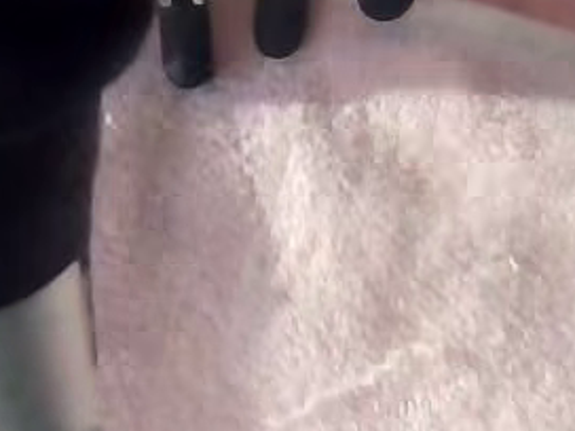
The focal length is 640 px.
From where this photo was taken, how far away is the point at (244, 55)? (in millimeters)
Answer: 167 millimetres
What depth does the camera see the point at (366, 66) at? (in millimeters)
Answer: 175 millimetres
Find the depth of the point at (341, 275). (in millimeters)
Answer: 165 millimetres
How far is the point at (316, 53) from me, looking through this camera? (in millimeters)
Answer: 172 millimetres
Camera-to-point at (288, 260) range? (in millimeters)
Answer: 164 millimetres
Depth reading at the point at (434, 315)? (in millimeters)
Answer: 171 millimetres
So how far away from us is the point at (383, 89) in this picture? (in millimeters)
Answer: 176 millimetres
